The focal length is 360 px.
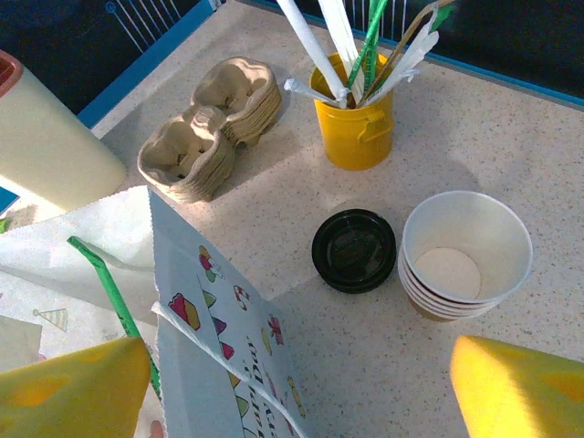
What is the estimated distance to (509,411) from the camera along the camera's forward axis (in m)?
0.069

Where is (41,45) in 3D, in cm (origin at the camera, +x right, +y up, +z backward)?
(-41.5, 29.3, -58.3)

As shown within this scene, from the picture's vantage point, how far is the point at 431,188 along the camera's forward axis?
0.438 meters

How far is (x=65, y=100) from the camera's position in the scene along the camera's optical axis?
0.651 m

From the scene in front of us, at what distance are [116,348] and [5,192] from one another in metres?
0.733

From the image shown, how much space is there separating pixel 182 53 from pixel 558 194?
64.6cm

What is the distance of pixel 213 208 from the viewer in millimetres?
497

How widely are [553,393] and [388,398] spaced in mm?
323

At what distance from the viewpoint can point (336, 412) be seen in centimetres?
35.4

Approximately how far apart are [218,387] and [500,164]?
1.366 feet

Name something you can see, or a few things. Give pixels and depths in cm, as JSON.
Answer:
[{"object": "cream container", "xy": [46, 137], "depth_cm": 43.7}, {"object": "white paper bag", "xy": [205, 365], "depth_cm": 16.6}]

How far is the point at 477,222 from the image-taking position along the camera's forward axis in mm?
289

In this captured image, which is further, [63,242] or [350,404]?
[350,404]

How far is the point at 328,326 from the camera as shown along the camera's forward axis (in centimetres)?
39.3

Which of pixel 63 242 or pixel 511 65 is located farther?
pixel 511 65

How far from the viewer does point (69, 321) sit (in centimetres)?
24.3

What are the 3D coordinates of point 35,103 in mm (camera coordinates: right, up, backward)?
(-301, 139, -412)

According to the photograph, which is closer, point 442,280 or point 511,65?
point 442,280
